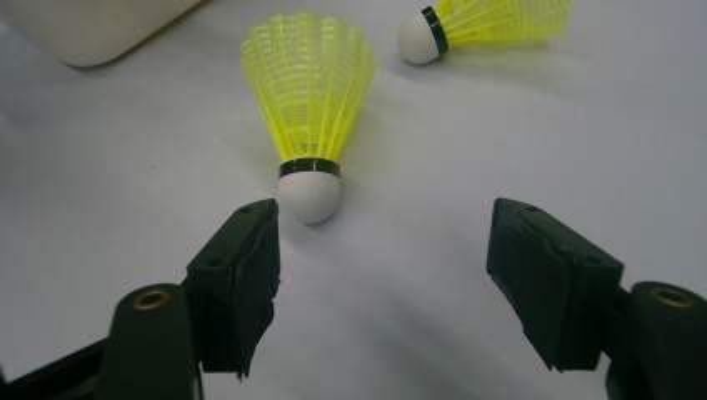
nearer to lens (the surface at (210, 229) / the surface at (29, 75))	The surface at (210, 229).
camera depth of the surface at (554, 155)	0.166m.
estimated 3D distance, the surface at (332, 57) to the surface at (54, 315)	0.164m.
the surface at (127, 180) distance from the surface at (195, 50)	0.114m.
